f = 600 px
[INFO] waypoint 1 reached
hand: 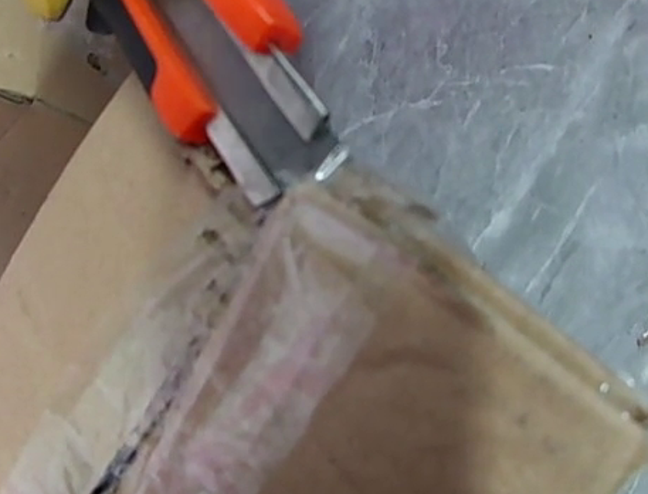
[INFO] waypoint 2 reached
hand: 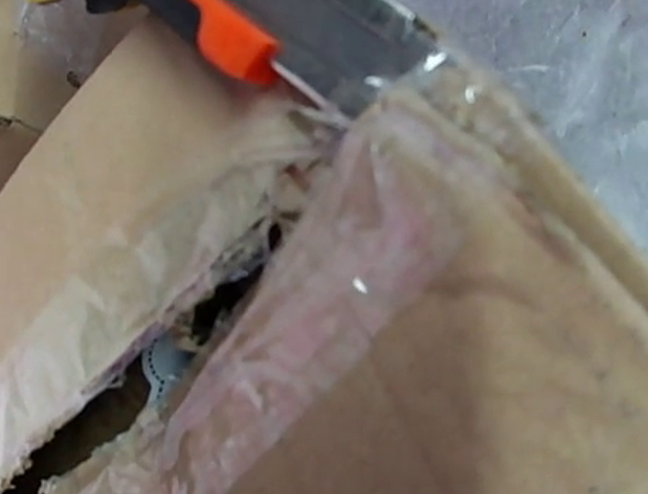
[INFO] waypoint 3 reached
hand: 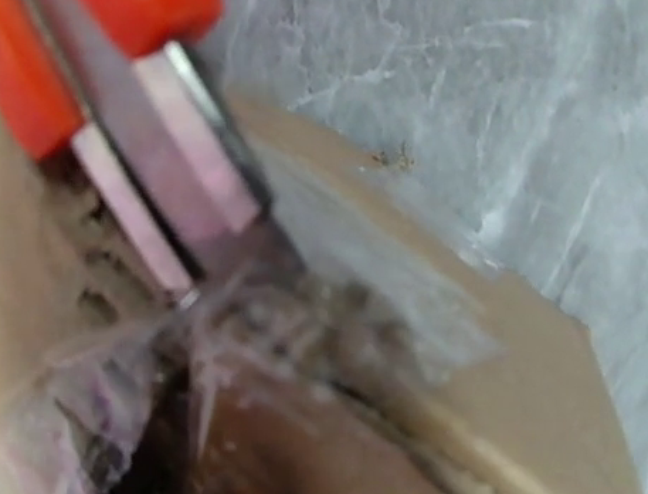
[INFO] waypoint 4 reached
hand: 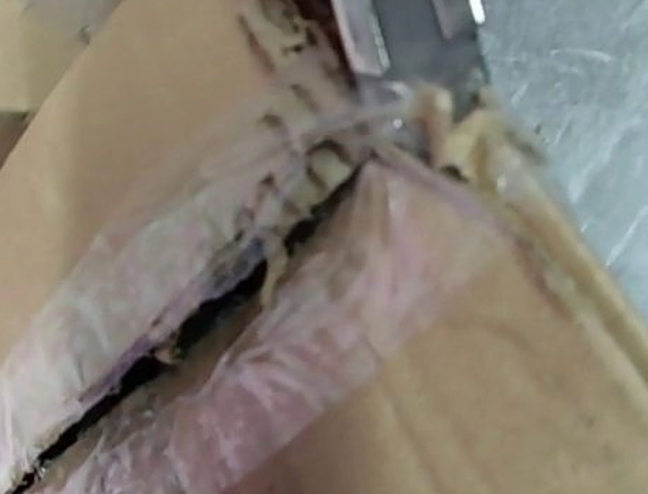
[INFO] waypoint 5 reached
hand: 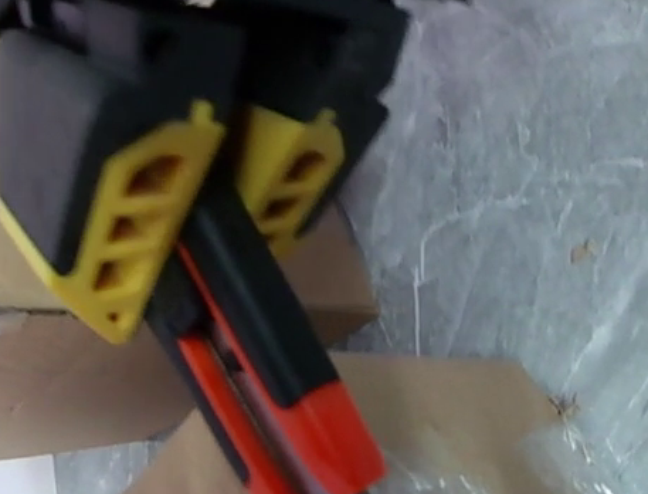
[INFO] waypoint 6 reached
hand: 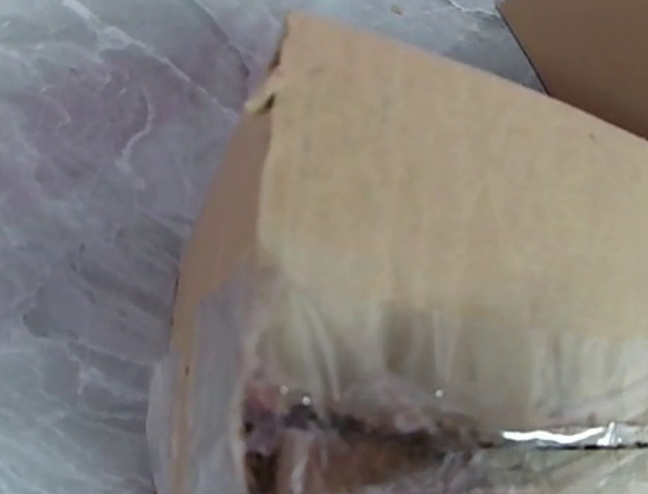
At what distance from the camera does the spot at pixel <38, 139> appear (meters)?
0.233
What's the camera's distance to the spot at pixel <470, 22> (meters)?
0.340
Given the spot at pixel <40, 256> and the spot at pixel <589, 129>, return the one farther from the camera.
spot at pixel <40, 256>
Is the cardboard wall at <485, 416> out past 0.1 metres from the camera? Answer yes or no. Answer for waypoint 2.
no
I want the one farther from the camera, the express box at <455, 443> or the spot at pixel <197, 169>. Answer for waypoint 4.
spot at pixel <197, 169>
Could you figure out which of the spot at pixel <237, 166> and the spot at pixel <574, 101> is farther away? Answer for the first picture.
spot at pixel <574, 101>
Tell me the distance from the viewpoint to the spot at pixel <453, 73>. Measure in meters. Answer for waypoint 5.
0.306
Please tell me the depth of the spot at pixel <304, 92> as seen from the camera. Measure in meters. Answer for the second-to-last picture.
0.107
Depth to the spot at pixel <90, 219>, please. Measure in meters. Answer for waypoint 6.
0.233
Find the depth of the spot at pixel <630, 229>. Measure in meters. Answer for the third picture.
0.192
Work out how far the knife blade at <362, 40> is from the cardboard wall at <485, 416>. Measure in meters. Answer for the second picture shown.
0.055
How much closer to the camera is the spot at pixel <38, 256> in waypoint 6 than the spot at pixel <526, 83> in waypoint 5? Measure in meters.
0.057
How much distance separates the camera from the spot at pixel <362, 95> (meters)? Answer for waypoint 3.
0.239
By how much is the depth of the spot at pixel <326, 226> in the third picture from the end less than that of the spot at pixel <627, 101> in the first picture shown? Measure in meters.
0.153
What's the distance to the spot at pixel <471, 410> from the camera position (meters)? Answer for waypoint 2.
0.065
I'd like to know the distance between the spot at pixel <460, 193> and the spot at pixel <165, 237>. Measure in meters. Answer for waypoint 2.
0.056
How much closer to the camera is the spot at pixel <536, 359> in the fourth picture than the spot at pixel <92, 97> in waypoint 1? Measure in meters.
0.146
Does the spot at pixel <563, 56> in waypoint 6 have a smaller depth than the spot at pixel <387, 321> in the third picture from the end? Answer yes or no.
no
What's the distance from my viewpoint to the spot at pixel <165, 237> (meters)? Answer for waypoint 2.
0.104
